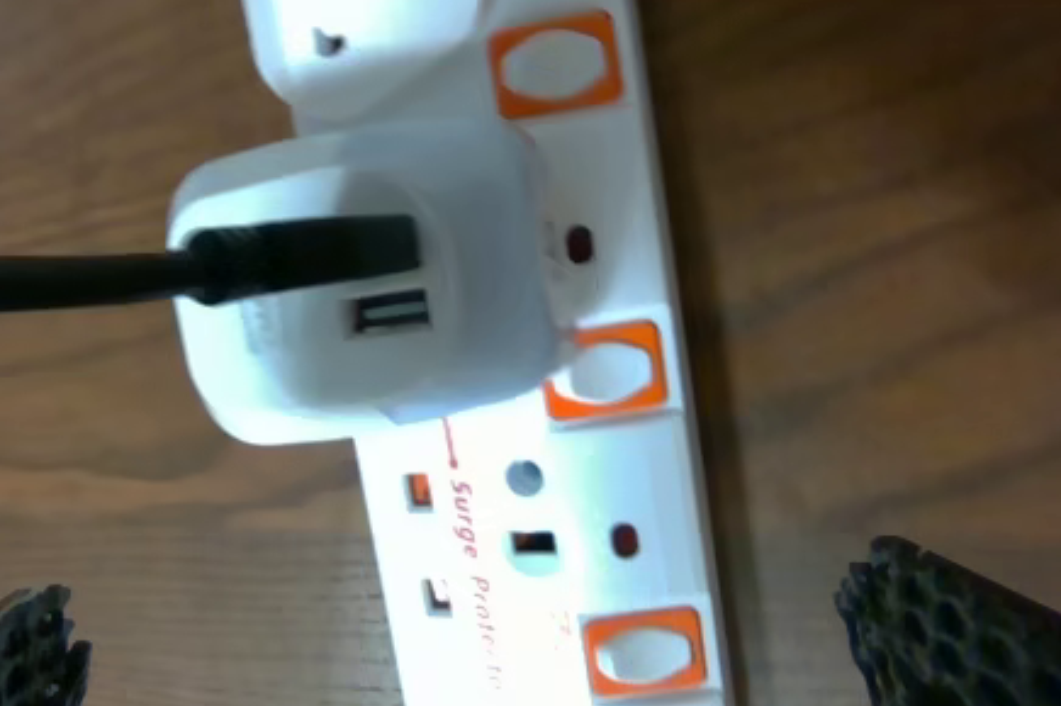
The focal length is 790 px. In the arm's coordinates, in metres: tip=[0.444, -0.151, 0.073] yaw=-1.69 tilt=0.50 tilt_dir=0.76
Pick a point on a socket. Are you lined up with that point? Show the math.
Socket: at (487, 592)
Spot straight below the gripper: (550, 498)
Error right in the picture: about -0.013 m
Error up in the picture: about -0.022 m
Picture right, in the arm's axes = (cos(yaw), sin(yaw)) = (cos(-1.69), sin(-1.69)) = (-0.119, -0.993)
Picture up, in the arm's axes = (-sin(yaw), cos(yaw)) = (0.993, -0.119)
Move = error right * picture right + error up * picture up = -0.013 * (-0.119, -0.993) + (-0.022) * (0.993, -0.119) = (-0.020, 0.016) m
Goal = tip + move = (0.444, -0.151) + (-0.020, 0.016) = (0.424, -0.135) m
Length of the move = sqrt((-0.020)^2 + 0.016^2) = 0.026 m
Lined up (within 0.02 m)? 0.026 >= 0.02, so no
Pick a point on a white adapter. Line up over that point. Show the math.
White adapter: at (492, 276)
Spot straight below the gripper: (550, 498)
Error right in the picture: about -0.002 m
Error up in the picture: about 0.042 m
Picture right, in the arm's axes = (cos(yaw), sin(yaw)) = (cos(-1.69), sin(-1.69)) = (-0.119, -0.993)
Picture up, in the arm's axes = (-sin(yaw), cos(yaw)) = (0.993, -0.119)
Move = error right * picture right + error up * picture up = -0.002 * (-0.119, -0.993) + 0.042 * (0.993, -0.119) = (0.042, -0.003) m
Goal = tip + move = (0.444, -0.151) + (0.042, -0.003) = (0.486, -0.154) m
Length of the move = sqrt(0.042^2 + (-0.003)^2) = 0.042 m
Lined up to begin with (within 0.02 m)? 0.042 >= 0.02, so no
